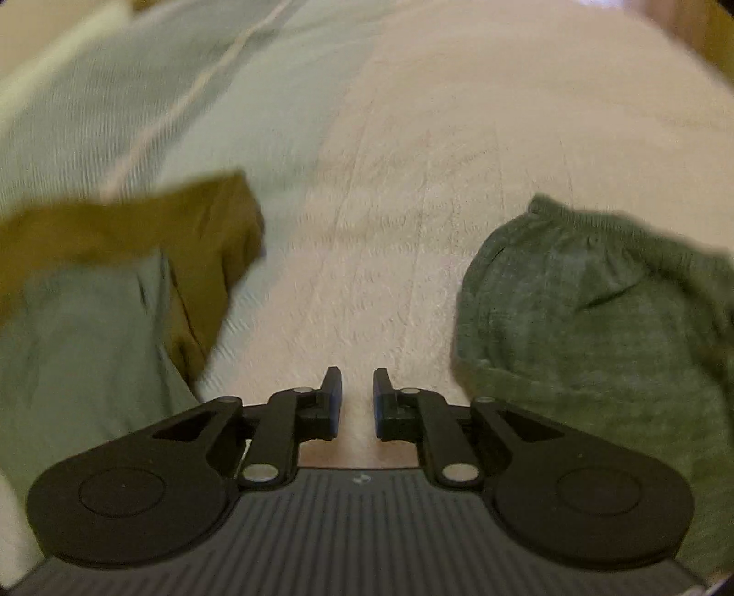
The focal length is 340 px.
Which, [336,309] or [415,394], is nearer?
[415,394]

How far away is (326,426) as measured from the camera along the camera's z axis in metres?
0.10

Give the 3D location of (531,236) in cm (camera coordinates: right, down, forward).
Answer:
(11.9, -4.3, 21.8)

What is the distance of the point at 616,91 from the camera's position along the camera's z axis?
0.33m

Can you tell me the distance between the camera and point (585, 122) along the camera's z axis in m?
0.30

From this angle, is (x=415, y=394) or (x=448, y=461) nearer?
(x=448, y=461)

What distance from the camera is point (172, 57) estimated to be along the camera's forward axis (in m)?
0.39

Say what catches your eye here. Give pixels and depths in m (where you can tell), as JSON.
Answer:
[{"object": "bed", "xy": [459, 138], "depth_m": 0.293}, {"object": "dark green garment", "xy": [592, 317]}]

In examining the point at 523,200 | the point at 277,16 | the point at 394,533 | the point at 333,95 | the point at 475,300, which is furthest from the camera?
the point at 277,16

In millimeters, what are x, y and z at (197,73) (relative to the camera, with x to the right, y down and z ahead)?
(-251, -341, 390)

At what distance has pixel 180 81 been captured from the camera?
1.231ft

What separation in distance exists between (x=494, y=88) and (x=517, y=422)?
0.40m

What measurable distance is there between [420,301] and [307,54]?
43.9 cm

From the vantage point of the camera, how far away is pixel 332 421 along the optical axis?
0.324ft

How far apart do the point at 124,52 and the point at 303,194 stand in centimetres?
49.4

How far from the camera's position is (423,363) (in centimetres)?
20.1

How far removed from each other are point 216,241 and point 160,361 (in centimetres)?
10.0

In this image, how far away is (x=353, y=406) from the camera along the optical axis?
0.19 meters
